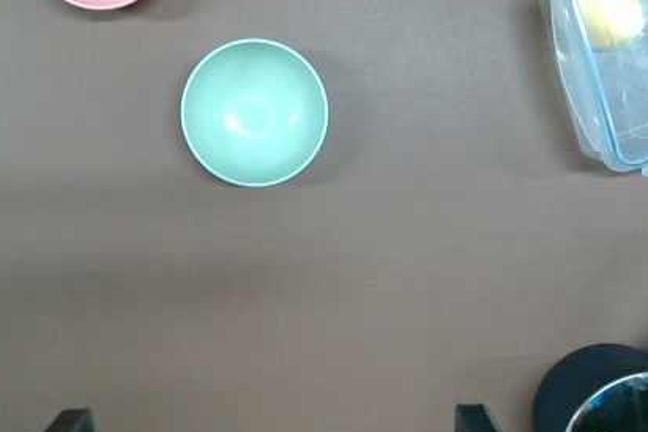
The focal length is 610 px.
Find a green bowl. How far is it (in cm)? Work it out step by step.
Location: (256, 101)
Opposite edges: (254, 40), (254, 186)
Span in the image = 186 - 40 = 146 px
True span ≈ 14.0 cm
Distance from the camera = focal length * true span / span in the image = 610 * 14.0 / 146 = 58.5 cm
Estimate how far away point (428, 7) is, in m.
0.605
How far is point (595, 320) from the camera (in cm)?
65.7
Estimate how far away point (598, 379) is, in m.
0.609
